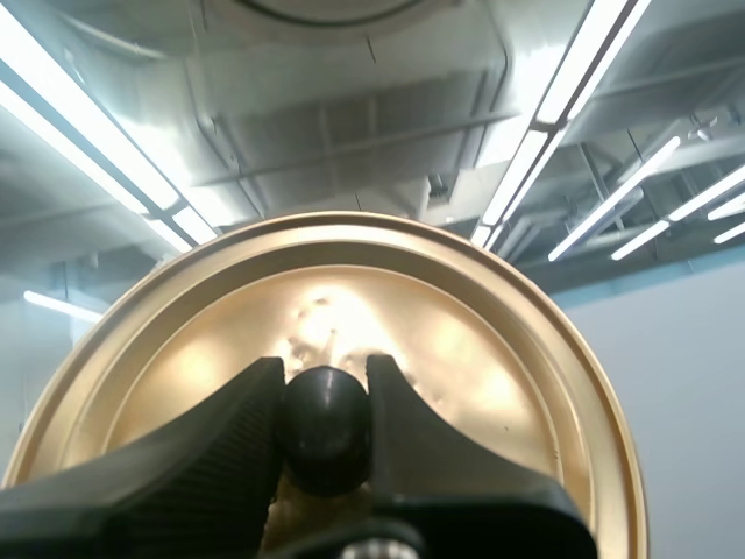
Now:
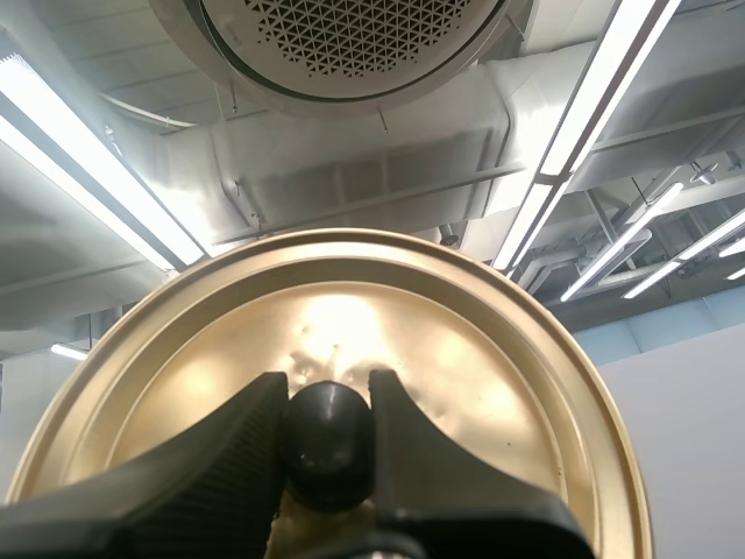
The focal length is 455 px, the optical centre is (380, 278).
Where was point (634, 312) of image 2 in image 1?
[620, 273]
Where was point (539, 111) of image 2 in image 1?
[538, 50]
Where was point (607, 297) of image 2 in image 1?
[594, 257]
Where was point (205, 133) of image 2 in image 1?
[179, 64]
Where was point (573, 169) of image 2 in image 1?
[570, 116]
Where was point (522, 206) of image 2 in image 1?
[514, 157]
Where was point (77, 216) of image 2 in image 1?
[40, 151]
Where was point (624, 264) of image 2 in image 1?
[613, 224]
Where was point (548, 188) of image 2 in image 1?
[544, 136]
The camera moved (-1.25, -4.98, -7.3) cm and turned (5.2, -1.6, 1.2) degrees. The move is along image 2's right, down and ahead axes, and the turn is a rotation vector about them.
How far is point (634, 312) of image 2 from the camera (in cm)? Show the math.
Same point in image 1: (620, 273)
Lens distortion: small
Without the rotation = (620, 273) rotated by (-5.2, 1.6, -1.2) degrees = (637, 309)
Parallax in x = 637 - 634 = 3 px, too small to triangulate
Depth by eye ~ 517.8 cm
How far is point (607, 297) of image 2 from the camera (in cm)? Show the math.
Same point in image 1: (594, 257)
Lens distortion: small
Without the rotation = (594, 257) rotated by (-5.2, 1.6, -1.2) degrees = (610, 294)
Parallax in x = 610 - 607 = 3 px, too small to triangulate
Depth by eye ~ 526.7 cm
